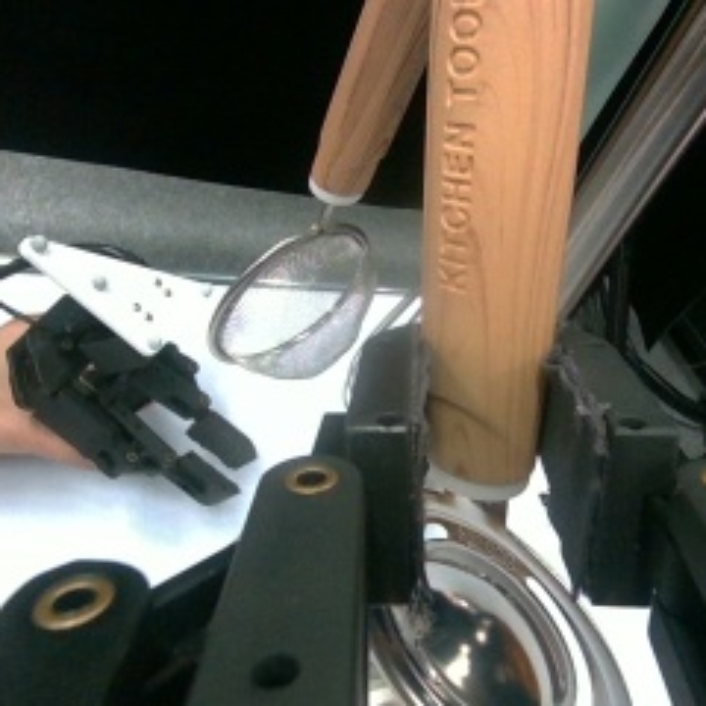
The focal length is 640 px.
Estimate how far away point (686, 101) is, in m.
0.139
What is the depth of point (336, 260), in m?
0.230
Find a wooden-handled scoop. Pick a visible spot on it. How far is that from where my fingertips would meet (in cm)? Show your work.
Where the fingertips would meet: at (470, 389), depth ≈ 11.2 cm
Wooden-handled scoop: at (510, 48), depth ≈ 8.2 cm
Forward = object depth − fingertip depth = 8.2 − 11.2 = -3.0 cm
Right of the fingertips ≈ 0.3 cm
Down from the fingertips ≈ -4.6 cm
Distance = √(forward² + right² + down²) = √((-3.0)² + 0.3² + (-4.6)²) = 5.5 cm
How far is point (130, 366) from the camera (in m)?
0.330
